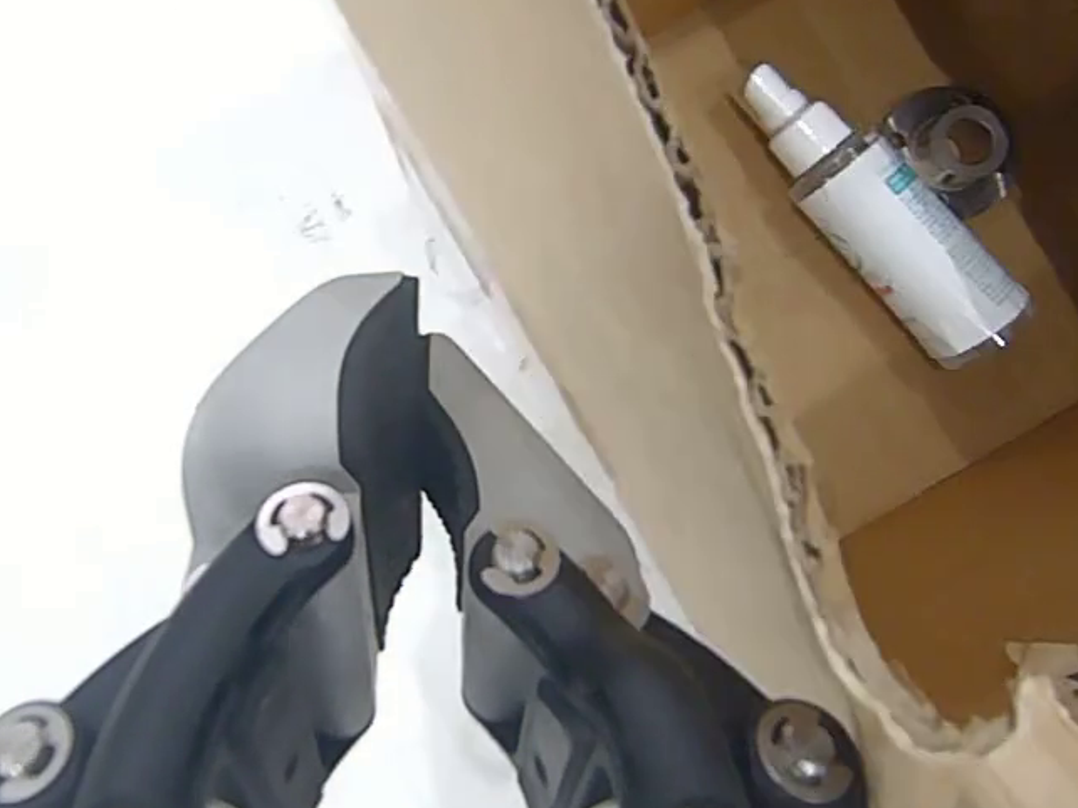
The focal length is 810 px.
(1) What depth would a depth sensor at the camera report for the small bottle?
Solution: about 29.8 centimeters
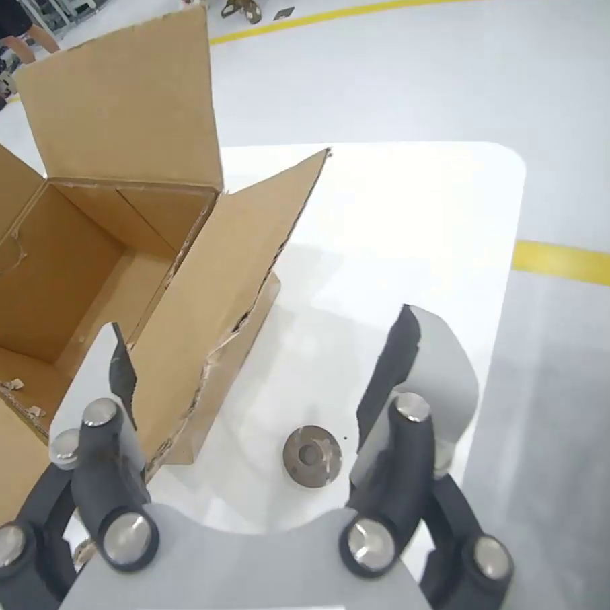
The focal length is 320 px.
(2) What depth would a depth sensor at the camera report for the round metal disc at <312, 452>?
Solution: about 30.4 centimeters
